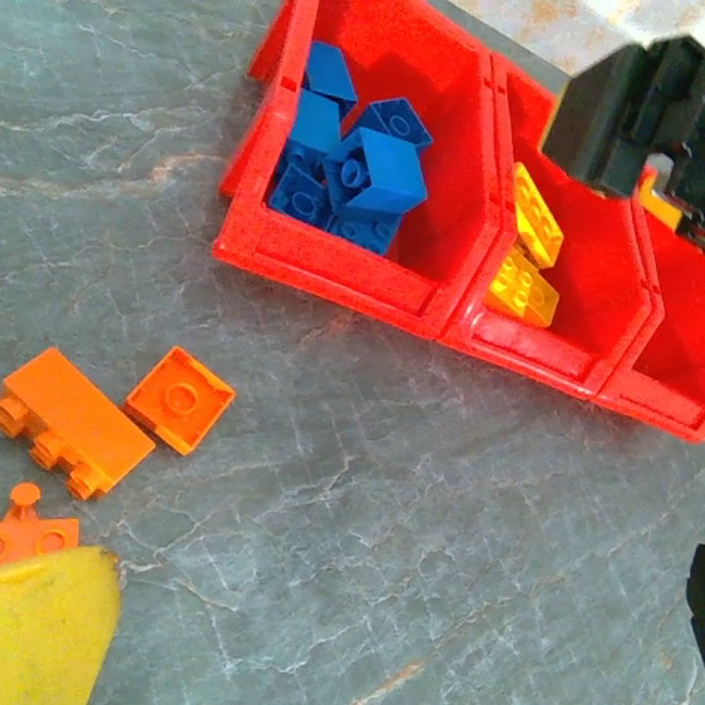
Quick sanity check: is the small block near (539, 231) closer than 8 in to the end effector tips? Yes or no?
no
